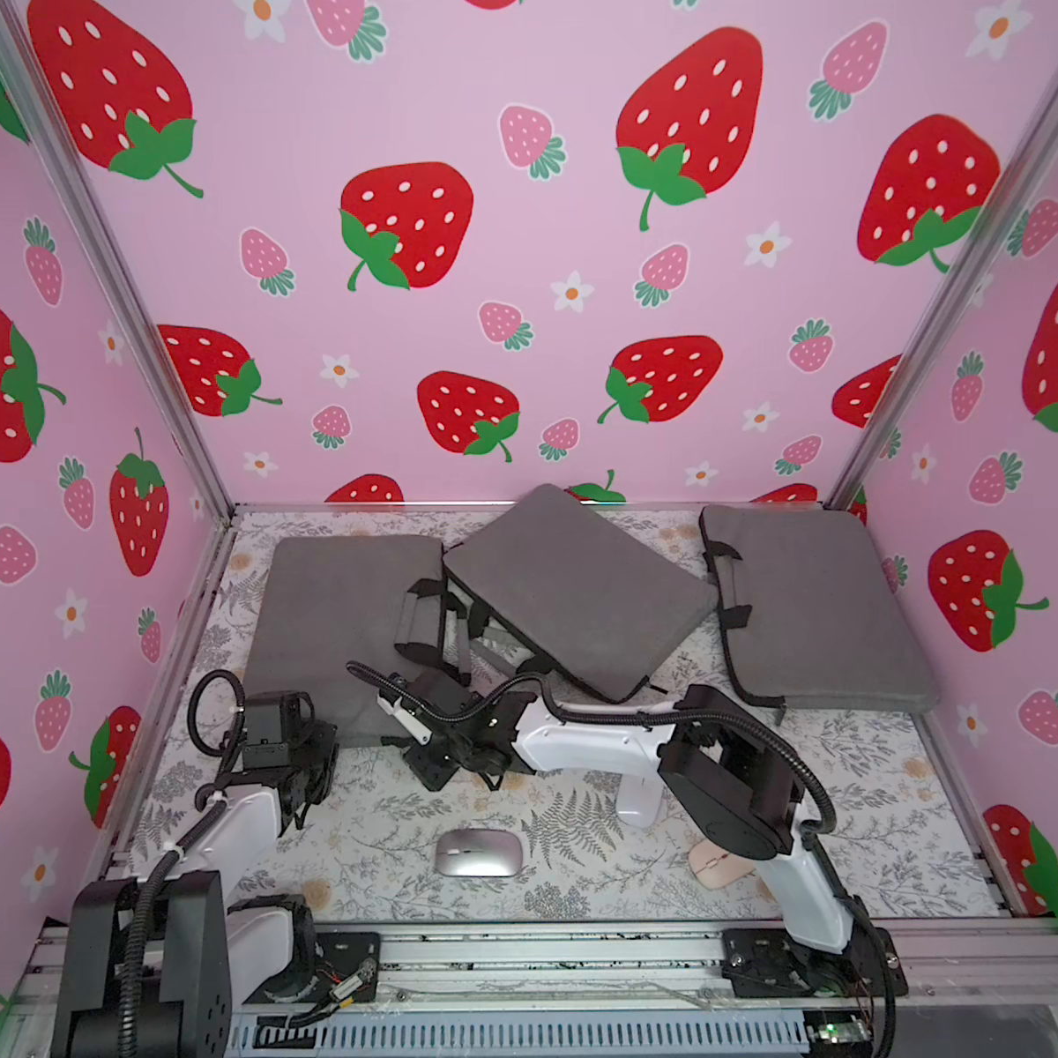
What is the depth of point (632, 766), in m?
0.559
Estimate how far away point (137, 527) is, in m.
0.988
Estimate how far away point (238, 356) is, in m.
1.027
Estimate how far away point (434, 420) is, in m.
1.126
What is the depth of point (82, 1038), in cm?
40.4
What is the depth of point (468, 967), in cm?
76.5
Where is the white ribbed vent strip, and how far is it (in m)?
(779, 1032), 0.718 m
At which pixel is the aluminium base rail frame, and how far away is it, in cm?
(435, 970), 76.8 cm
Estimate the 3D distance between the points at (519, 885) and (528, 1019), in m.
0.141
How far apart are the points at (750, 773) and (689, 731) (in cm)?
5.9
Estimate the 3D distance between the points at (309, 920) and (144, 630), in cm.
55.3
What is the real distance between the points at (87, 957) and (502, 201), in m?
0.905
